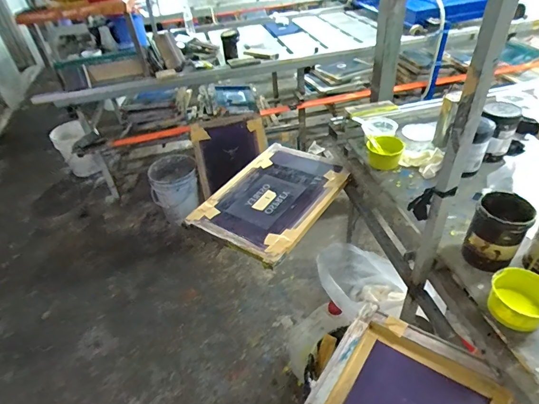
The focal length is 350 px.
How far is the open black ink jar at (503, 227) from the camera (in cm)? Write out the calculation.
Endpoints: (517, 194), (474, 267)
Real size ≈ 19.3 cm
Size in the image = √((517 − 474)² + (267 − 194)²) = 85 px
Distance = focal length × real size ÷ size in the image = 350 × 19.3 ÷ 85 = 79.5 cm
